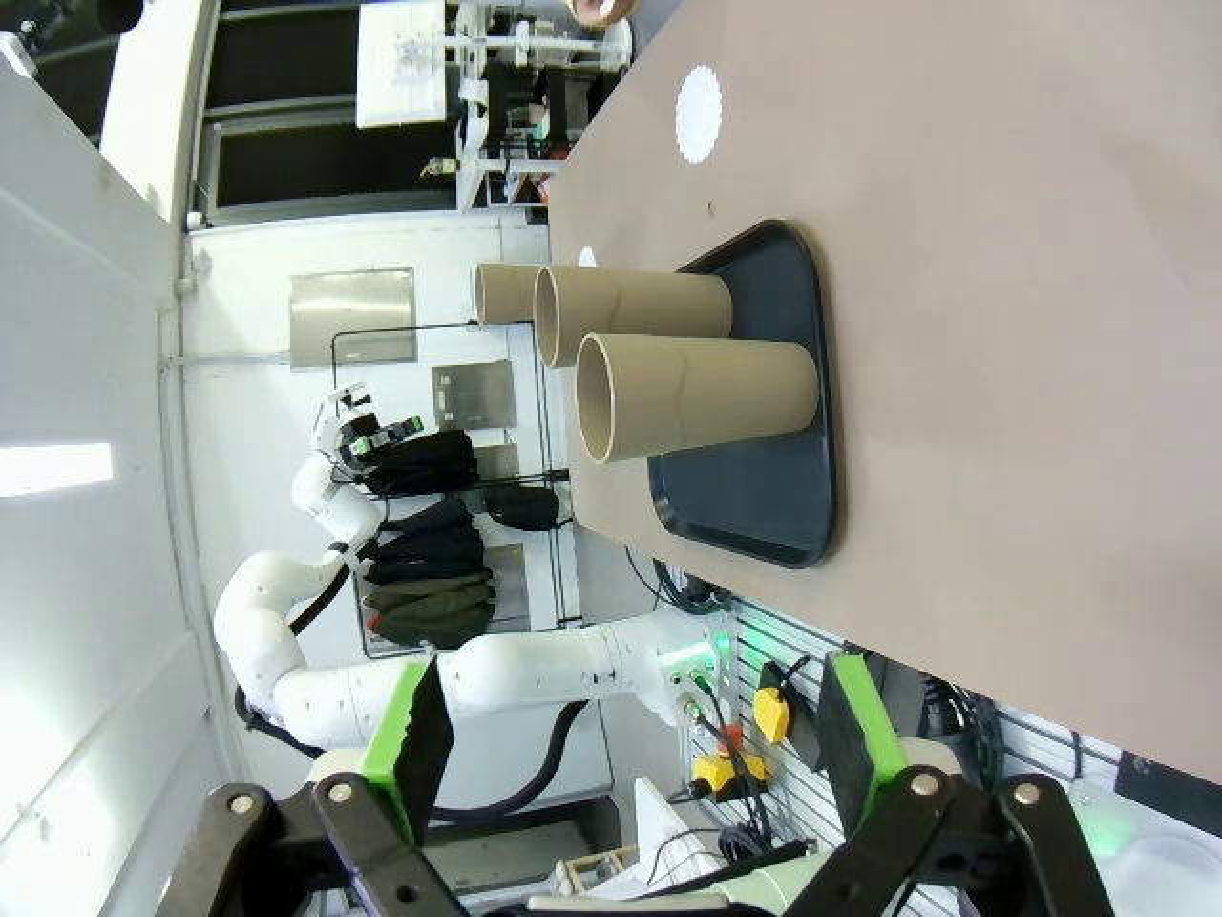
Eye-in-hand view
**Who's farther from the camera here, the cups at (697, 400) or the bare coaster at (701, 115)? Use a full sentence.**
Of the cups at (697, 400) and the bare coaster at (701, 115), the one with the larger depth is the bare coaster.

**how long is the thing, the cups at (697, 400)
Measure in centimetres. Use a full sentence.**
The object referred to as the cups at (697, 400) is roughly 17.4 centimetres long.

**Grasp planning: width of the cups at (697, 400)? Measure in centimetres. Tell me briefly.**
Edge to edge, the cups at (697, 400) span 7.3 centimetres.

